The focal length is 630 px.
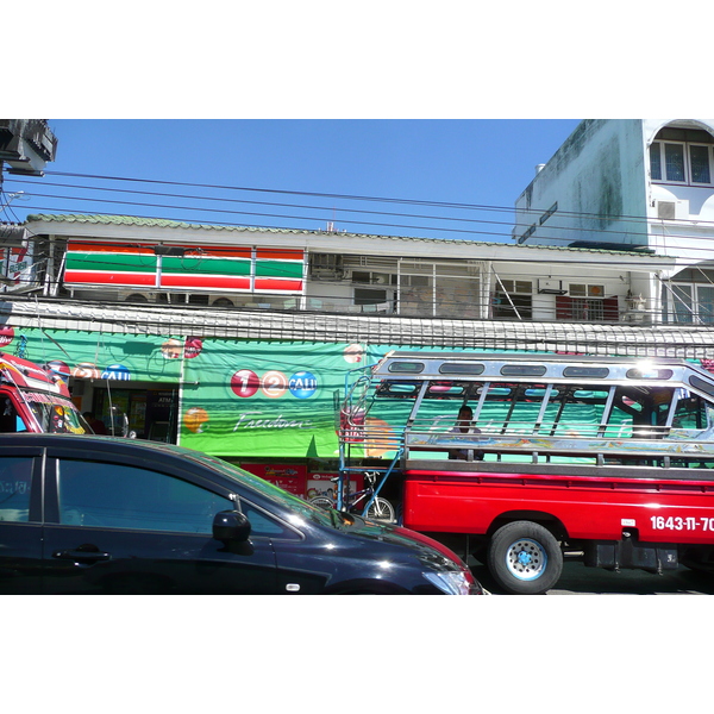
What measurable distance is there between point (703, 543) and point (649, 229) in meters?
12.3

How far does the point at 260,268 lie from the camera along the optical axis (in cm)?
1497

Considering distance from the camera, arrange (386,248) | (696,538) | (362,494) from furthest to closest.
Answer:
(386,248)
(362,494)
(696,538)

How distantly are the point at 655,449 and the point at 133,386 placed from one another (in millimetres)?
10807

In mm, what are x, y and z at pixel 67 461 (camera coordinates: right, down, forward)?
(-1774, 637, 3840)

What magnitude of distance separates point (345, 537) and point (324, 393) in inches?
344

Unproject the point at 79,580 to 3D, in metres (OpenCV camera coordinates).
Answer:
(-1.57, 1.26, 3.55)

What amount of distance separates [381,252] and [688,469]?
31.4ft

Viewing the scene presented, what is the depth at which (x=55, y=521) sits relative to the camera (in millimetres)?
3678

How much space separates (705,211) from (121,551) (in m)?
18.6

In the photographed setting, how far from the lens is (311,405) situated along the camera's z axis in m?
12.6

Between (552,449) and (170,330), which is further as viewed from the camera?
(170,330)

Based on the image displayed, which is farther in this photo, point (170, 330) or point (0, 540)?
point (170, 330)

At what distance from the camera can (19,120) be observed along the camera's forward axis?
11820mm

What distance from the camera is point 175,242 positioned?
14.6 m

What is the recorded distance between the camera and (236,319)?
12984mm

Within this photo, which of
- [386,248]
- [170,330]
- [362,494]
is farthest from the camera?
[386,248]

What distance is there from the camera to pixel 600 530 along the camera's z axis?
7398 millimetres

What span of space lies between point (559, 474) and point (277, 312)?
7.48 m

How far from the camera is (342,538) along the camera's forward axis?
3.89m

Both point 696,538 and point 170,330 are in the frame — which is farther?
point 170,330

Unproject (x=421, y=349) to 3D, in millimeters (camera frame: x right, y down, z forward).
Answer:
(1370, -163, 13250)

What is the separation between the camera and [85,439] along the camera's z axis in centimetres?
394
